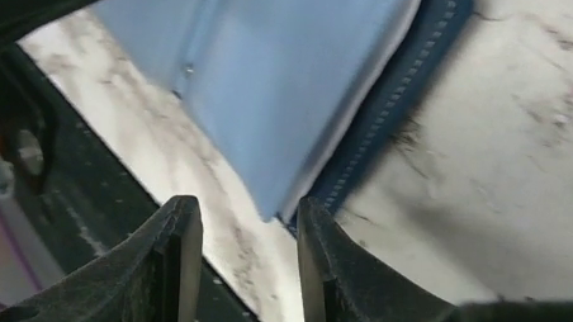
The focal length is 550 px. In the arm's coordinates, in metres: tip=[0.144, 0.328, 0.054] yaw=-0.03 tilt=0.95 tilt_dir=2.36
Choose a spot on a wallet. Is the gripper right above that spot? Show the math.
Wallet: pixel (292, 15)
Spot straight below the gripper: (316, 181)
Error right in the image ≈ -0.012 m
Error up in the image ≈ 0.050 m
Image right, in the arm's axes = (cos(yaw), sin(yaw)) = (cos(-0.03), sin(-0.03)) = (1.000, -0.030)
Image up, in the arm's axes = (-sin(yaw), cos(yaw)) = (0.030, 1.000)
Move = error right × image right + error up × image up = -0.012 × (1.000, -0.030) + 0.050 × (0.030, 1.000) = (-0.011, 0.050) m
Goal = tip + move = (0.144, 0.328) + (-0.011, 0.050) = (0.133, 0.378) m
Distance to move = √((-0.011)² + 0.050²) = 0.051 m
Lined up (within 0.02 m)? 0.051 ≥ 0.02, so no
